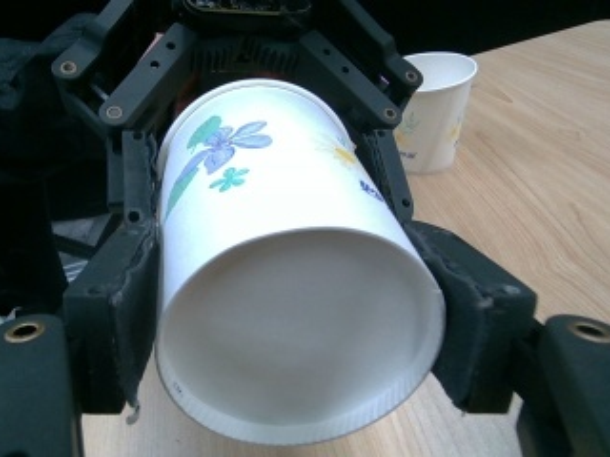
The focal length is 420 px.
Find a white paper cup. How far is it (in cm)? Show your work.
Pixel: (304, 317)
Edges: (163, 261), (423, 264)
Size in pixels = √((423 − 163)² + (264 − 261)²) = 260 px
True size ≈ 4.7 cm
Distance = focal length × true size ÷ size in pixels = 420 × 4.7 ÷ 260 = 7.6 cm
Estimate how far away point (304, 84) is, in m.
0.17
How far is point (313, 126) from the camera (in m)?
0.10
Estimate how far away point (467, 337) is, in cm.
7.2
